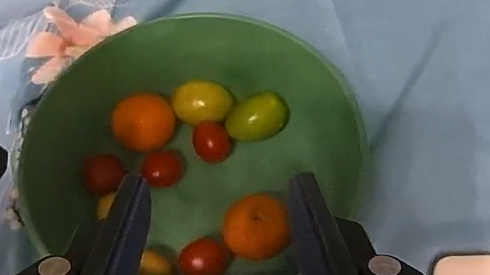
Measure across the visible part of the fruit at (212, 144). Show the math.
Actual size ~ 3.1 cm
Opposite edges: (201, 122), (221, 161)
Size in pixels = sqrt((221 - 201)**2 + (161 - 122)**2) = 44 px
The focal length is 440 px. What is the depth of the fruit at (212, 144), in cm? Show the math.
Distance from the camera = focal length * actual size / size in pixels = 440 * 3.1 / 44 = 31.0 cm
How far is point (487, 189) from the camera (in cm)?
28.4
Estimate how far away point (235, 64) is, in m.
0.32
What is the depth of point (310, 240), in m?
0.09
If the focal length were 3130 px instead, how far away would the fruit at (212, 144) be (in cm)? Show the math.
Distance from the camera = focal length * actual size / size in pixels = 3130 * 3.1 / 44 = 220.5 cm
